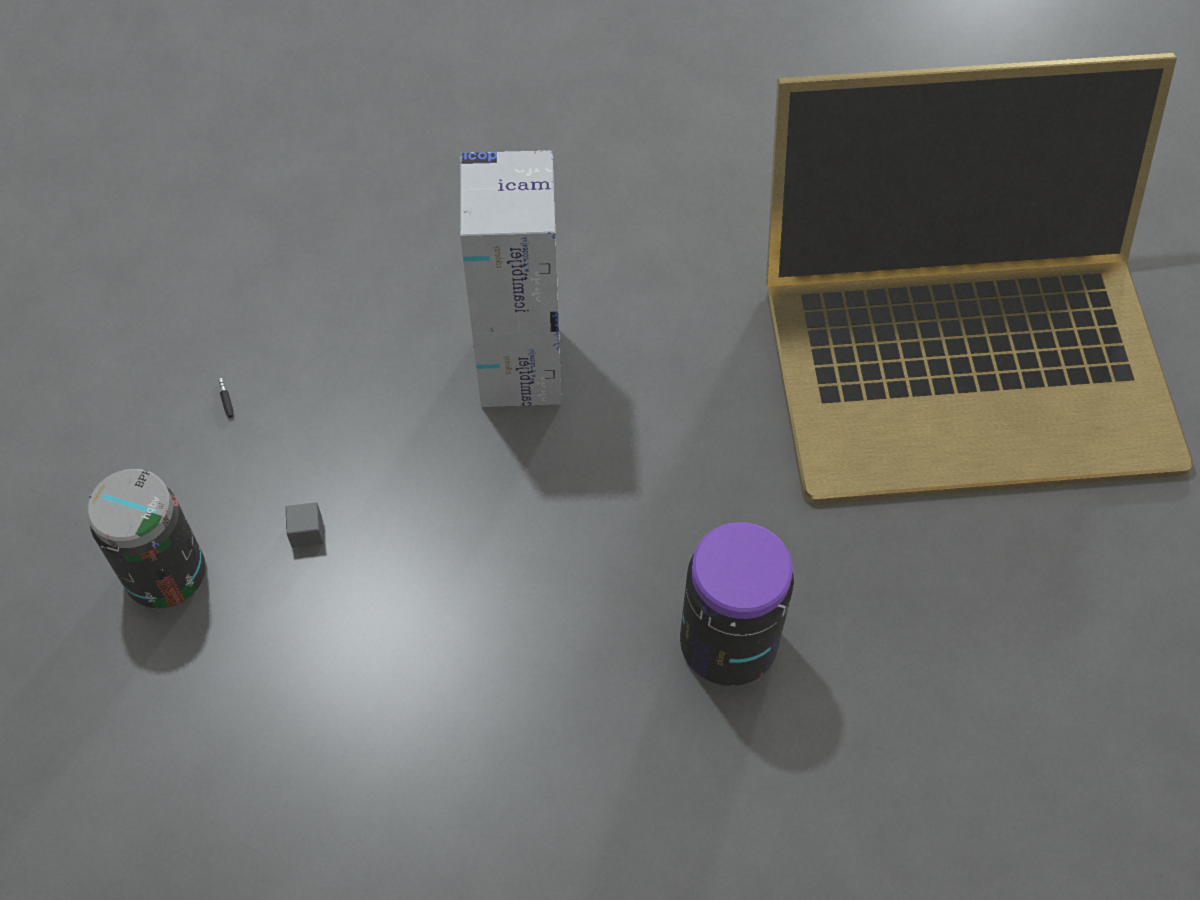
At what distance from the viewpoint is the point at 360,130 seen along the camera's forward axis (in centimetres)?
142.9

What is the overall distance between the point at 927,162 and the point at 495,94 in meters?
0.43

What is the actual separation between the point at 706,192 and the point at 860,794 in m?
0.57

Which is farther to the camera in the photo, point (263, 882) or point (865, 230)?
point (865, 230)

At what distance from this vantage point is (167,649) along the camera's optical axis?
1161 millimetres

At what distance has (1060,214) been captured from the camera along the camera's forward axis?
1.30 m

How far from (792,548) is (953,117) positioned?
0.37 m

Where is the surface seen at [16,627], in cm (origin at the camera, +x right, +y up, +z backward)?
(-44.6, -13.6, -117.0)

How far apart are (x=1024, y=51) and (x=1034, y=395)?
0.41 metres

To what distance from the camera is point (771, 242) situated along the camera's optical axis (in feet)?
4.24

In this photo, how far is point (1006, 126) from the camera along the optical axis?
123.7cm

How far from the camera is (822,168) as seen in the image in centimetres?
124.8

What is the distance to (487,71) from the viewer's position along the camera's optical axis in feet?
4.81

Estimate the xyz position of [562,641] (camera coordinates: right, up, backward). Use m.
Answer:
(-0.029, -0.146, -1.165)

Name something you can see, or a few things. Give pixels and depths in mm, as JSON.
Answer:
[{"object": "box", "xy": [511, 275], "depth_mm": 1120}, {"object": "plug", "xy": [226, 399], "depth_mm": 1268}]

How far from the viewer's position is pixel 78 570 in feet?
3.92

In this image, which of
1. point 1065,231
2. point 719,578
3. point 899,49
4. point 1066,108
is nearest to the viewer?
point 719,578

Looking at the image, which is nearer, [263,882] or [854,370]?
[263,882]
